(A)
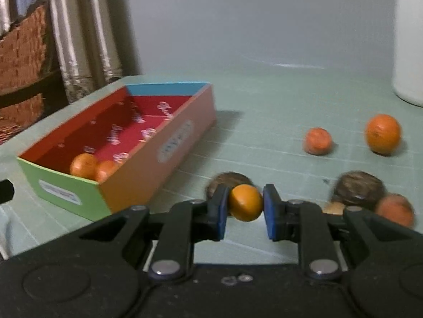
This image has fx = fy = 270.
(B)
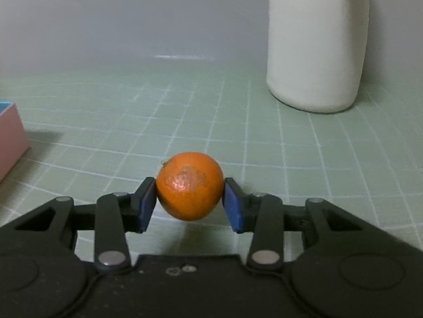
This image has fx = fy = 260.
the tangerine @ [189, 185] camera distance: 0.122 m
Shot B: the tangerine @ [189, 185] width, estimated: 0.036 m
